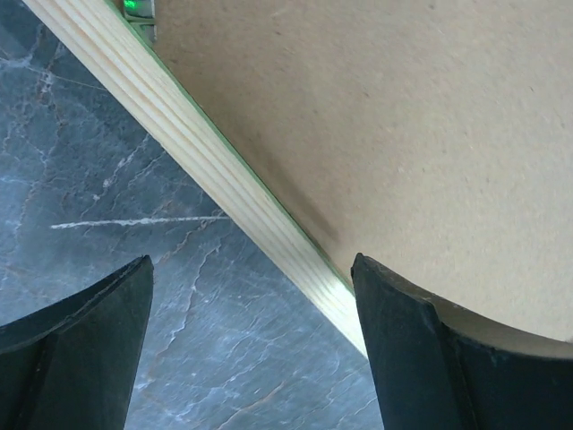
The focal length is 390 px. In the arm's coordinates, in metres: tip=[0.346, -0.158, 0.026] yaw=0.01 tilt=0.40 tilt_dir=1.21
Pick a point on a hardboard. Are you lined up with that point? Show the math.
Hardboard: at (424, 118)
Spot straight below the gripper: (247, 241)
Error right in the image ≈ 0.068 m
Error up in the image ≈ 0.050 m
Image right, in the arm's axes = (cos(yaw), sin(yaw)) = (cos(0.01), sin(0.01)) = (1.000, 0.010)
Image up, in the arm's axes = (-sin(yaw), cos(yaw)) = (-0.010, 1.000)
Move = error right × image right + error up × image up = 0.068 × (1.000, 0.010) + 0.050 × (-0.010, 1.000) = (0.068, 0.051) m
Target = tip + move = (0.346, -0.158) + (0.068, 0.051) = (0.414, -0.107) m
Distance to move = √(0.068² + 0.051²) = 0.085 m
Lined up (within 0.02 m)? 0.085 ≥ 0.02, so no
